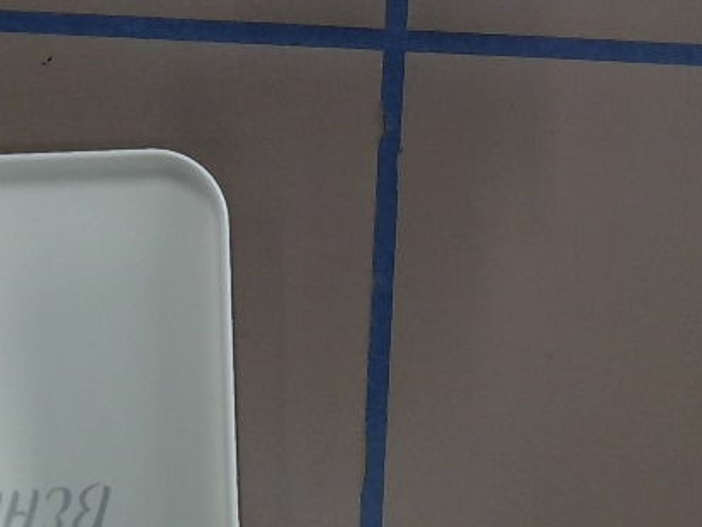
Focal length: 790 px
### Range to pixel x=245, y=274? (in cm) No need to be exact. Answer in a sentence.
The estimated depth of pixel x=245, y=274 from the camera is 36cm.

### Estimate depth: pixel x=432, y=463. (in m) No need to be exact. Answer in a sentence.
Along the camera's viewing axis, pixel x=432, y=463 is 0.36m out.

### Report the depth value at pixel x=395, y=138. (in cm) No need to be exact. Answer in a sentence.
Looking through the camera, pixel x=395, y=138 is about 36cm away.

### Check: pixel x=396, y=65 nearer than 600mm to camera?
Yes.

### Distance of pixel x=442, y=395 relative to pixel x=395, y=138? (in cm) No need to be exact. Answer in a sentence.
The distance separating pixel x=395, y=138 and pixel x=442, y=395 is roughly 12cm.

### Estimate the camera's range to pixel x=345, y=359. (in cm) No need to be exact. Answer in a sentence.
In this image, the depth of pixel x=345, y=359 is roughly 36cm.

